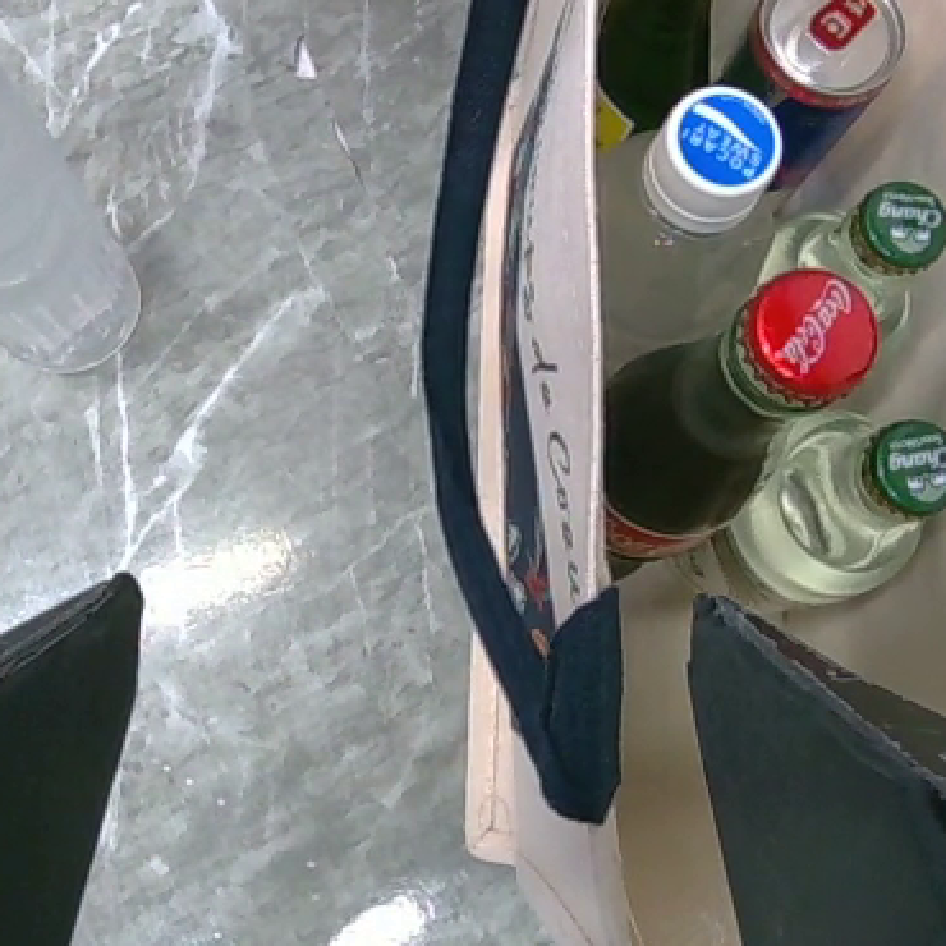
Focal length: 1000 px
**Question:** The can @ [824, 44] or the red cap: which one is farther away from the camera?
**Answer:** the can

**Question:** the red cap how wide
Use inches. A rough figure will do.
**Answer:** 1 inch

